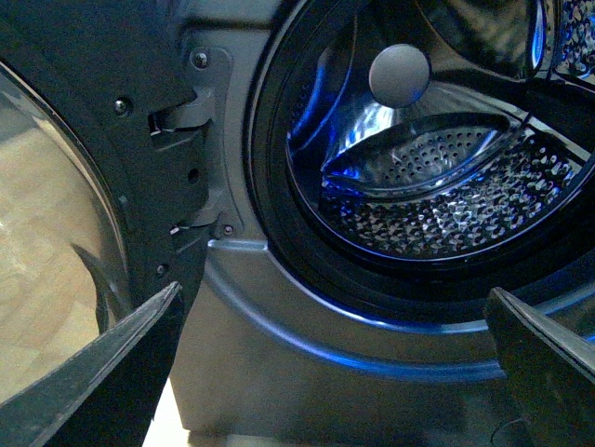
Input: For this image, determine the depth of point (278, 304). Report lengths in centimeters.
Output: 39.4 centimeters
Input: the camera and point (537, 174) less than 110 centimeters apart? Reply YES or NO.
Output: YES
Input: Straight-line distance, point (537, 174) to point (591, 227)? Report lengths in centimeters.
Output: 12.5 centimeters
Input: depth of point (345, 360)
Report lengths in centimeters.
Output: 42.0 centimeters
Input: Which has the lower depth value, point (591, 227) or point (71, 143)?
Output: Point (71, 143)
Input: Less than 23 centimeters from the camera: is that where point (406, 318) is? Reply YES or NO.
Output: NO
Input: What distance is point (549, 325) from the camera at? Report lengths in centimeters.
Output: 8.1 centimeters
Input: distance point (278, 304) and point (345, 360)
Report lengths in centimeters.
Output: 10.5 centimeters
